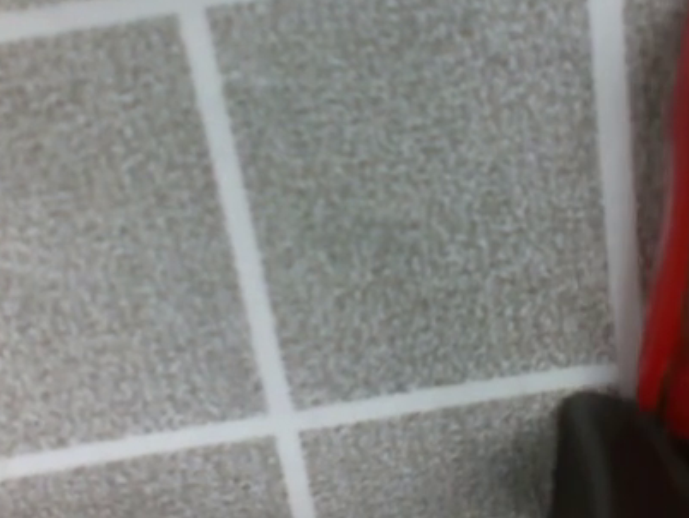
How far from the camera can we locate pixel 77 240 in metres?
0.104

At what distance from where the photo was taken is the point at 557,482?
12.0cm

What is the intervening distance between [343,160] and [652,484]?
0.041 metres

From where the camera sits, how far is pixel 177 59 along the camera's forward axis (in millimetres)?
98

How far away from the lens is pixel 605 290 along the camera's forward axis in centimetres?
11.0

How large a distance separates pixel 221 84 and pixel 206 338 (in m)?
0.027

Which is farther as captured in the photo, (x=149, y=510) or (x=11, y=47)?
(x=149, y=510)

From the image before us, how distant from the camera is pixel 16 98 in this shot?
0.098m

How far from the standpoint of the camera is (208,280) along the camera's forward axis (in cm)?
10.7

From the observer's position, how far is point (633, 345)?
113 mm

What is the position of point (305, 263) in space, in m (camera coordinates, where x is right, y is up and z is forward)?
(-0.004, 0.000, 0.107)

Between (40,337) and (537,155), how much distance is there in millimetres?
54

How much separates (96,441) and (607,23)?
0.068 meters

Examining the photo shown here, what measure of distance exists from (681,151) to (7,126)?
0.212 ft

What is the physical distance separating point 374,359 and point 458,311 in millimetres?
10

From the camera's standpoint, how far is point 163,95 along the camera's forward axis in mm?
99

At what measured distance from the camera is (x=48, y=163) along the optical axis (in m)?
0.101

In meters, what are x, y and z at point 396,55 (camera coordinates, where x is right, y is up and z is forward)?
(0.005, 0.019, 0.099)

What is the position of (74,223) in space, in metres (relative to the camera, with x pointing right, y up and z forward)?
(-0.027, 0.004, 0.103)
